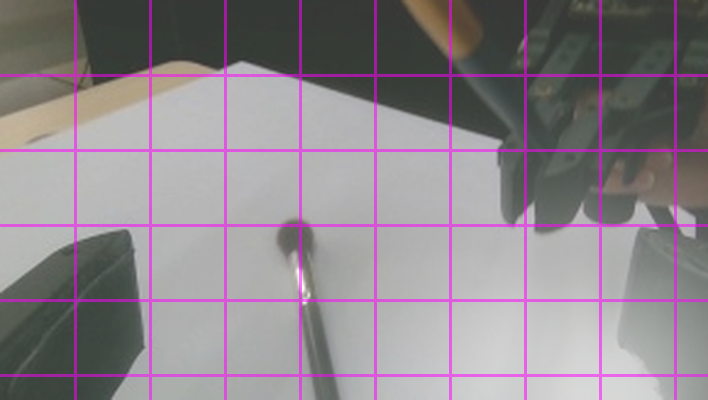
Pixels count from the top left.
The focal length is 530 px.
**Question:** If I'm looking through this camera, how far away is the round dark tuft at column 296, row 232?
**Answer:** 34.4 cm.

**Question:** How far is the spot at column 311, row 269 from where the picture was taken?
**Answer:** 32.7 cm.

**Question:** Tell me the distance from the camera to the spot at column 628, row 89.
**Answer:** 17.6 cm.

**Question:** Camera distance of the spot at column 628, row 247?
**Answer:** 40.9 cm.

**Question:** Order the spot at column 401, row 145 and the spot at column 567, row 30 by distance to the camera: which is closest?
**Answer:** The spot at column 567, row 30.

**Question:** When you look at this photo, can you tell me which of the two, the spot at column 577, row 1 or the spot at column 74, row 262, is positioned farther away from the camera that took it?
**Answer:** The spot at column 577, row 1.

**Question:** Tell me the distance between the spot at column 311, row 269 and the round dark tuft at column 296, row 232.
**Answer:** 2.9 cm.

